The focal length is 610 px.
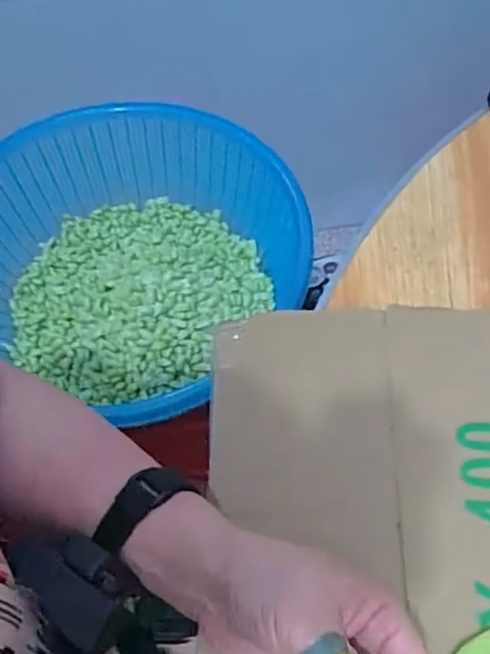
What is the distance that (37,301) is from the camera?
73.8 centimetres

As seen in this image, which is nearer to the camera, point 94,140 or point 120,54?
point 94,140

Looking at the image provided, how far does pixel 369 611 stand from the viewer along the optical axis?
27.1 centimetres

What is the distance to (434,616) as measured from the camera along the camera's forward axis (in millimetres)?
322

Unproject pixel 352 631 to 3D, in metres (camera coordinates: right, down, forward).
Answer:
(0.049, 0.138, 0.265)

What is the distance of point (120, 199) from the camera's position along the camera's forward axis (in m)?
0.79

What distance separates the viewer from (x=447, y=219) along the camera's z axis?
0.48 meters

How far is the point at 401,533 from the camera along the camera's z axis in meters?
0.35

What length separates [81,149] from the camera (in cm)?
75.0

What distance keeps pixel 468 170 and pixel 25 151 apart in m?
0.50

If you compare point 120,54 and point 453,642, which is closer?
point 453,642

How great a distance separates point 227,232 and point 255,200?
0.181 ft

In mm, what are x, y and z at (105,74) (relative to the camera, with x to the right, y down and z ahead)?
(-207, -372, 939)

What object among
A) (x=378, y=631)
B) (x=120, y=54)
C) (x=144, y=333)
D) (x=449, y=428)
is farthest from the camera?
(x=120, y=54)

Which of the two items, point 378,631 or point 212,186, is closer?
point 378,631

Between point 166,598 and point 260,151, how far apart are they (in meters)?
0.52

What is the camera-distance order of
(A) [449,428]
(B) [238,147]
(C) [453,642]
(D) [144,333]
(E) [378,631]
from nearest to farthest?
1. (E) [378,631]
2. (C) [453,642]
3. (A) [449,428]
4. (D) [144,333]
5. (B) [238,147]

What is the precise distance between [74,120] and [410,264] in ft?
1.52

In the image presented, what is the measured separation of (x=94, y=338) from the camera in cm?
65.7

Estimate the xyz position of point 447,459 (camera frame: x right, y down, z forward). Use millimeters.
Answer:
(125, 82, 371)

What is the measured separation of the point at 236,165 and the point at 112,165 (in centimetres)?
15.9

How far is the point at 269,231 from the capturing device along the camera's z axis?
0.79 m

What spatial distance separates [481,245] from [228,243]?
0.37 metres
